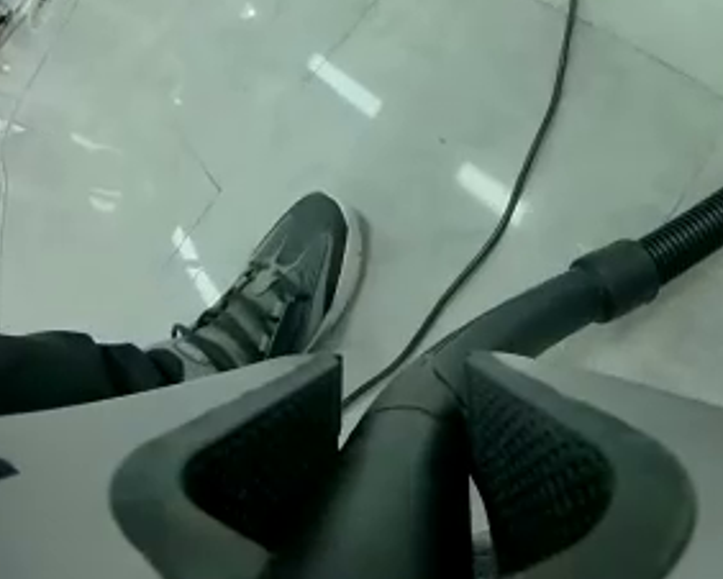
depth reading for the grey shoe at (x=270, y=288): 0.342 metres
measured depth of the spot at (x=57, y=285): 0.669 metres
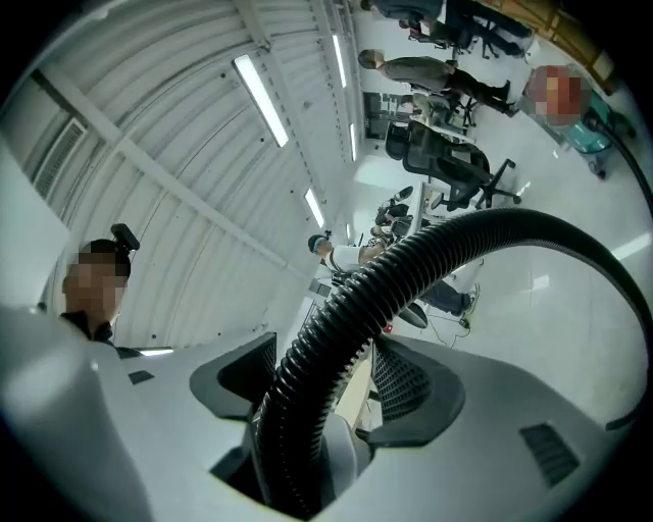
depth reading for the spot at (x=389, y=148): 1.019 metres
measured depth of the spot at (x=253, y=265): 2.658 metres
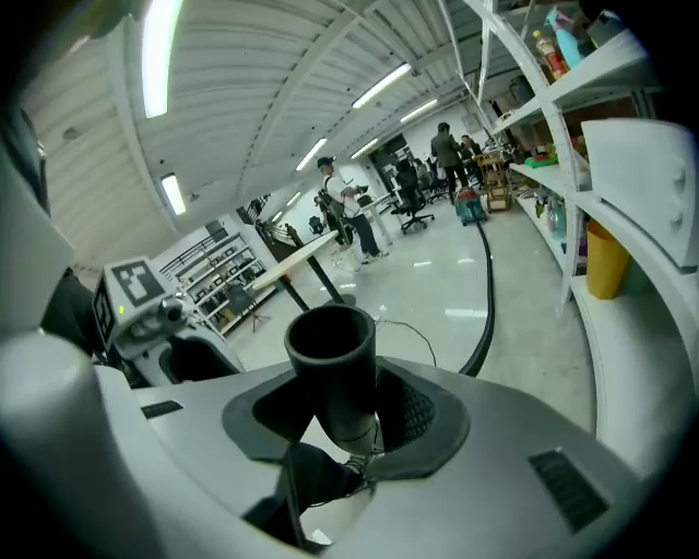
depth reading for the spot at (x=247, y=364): 1.748 metres
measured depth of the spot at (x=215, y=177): 2.464 metres
